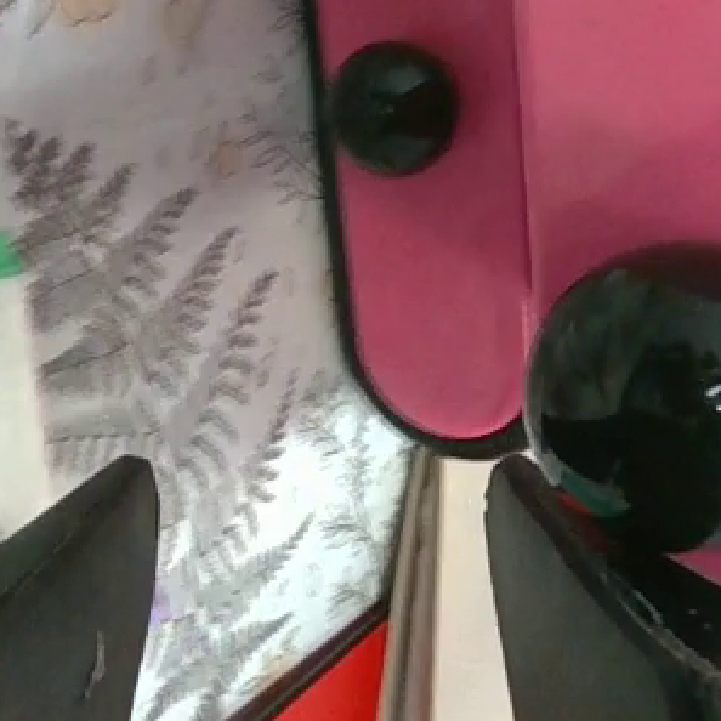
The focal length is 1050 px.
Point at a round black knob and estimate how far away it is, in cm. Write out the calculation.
Location: (389, 108)
Edge pixels: (326, 108), (457, 108)
Span in pixels = 457 - 326 = 131 px
Actual span ≈ 2.9 cm
Depth = focal length × actual span / span in pixels = 1050 × 2.9 / 131 = 23.2 cm
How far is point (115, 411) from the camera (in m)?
0.221
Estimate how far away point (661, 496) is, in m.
0.110
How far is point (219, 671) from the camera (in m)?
0.265
